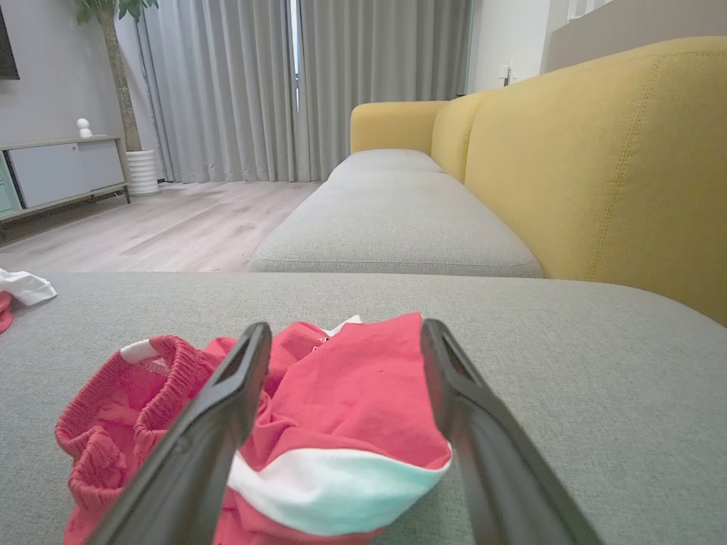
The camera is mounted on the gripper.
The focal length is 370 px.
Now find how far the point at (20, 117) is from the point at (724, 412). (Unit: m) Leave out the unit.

3.42

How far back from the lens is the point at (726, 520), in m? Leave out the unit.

0.19

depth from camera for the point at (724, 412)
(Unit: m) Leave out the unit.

0.27

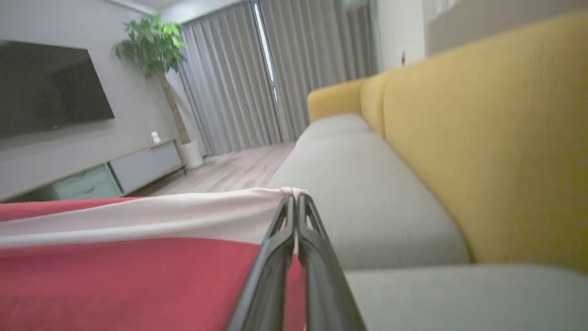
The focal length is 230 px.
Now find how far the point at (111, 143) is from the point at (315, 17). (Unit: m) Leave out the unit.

2.99

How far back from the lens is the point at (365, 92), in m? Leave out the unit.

2.03

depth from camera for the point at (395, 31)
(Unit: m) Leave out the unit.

1.93

